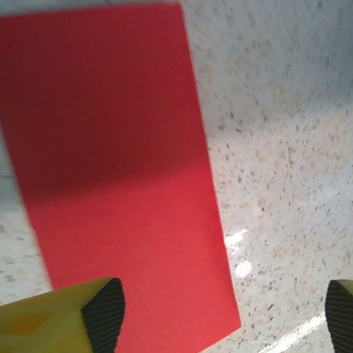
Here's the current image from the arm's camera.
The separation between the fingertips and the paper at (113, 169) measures 95mm.
